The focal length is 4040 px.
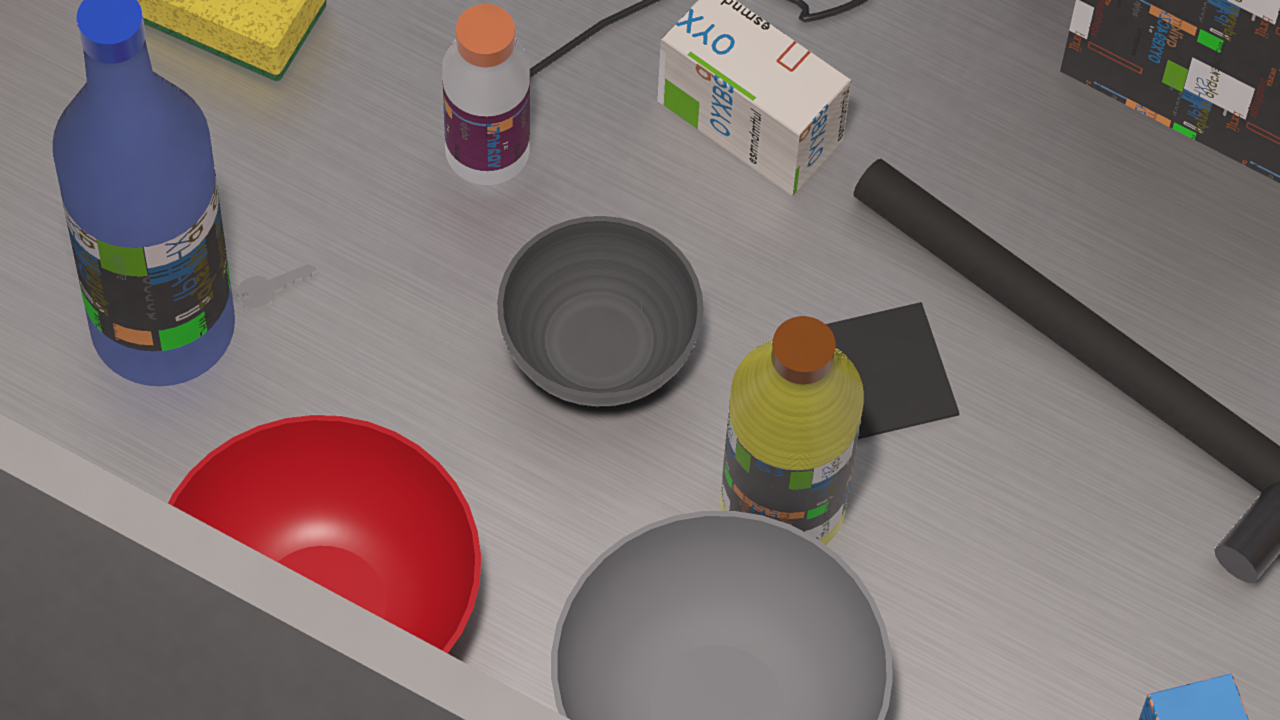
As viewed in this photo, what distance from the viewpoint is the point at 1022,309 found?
2.112 m

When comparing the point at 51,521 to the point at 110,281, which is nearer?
the point at 51,521

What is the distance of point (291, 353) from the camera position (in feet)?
6.920

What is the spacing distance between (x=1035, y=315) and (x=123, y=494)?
0.672 metres

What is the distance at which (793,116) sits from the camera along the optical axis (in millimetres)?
2106

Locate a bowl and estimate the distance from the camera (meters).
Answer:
[600, 310], 2.121 meters

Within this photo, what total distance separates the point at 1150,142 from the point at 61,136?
1.982 feet

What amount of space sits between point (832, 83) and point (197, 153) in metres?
0.362

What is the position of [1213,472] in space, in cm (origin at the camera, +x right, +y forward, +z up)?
(29.7, 209.1, -5.8)

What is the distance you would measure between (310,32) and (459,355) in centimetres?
21.4

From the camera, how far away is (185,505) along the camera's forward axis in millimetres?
2018

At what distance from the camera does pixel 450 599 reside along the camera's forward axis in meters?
2.018

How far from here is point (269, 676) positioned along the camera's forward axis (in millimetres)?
1619

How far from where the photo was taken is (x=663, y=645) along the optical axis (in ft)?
6.670

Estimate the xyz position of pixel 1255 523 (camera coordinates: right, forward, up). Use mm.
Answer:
(312, 2049, -83)

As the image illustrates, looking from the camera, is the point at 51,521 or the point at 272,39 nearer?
the point at 51,521

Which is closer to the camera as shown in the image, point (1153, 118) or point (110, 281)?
point (110, 281)

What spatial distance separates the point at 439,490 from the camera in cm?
202.7
